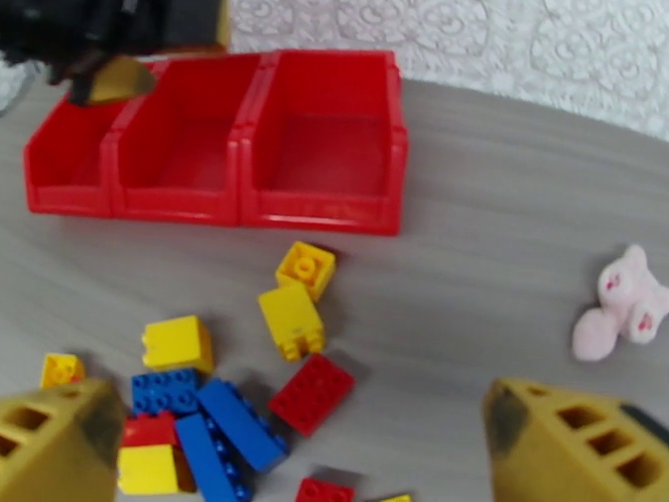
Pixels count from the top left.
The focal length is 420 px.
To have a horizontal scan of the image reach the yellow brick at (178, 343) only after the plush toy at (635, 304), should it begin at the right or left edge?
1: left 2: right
2

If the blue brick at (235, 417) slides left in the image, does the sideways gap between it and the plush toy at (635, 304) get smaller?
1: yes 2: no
2

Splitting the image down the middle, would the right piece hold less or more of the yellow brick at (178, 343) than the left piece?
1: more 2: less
2

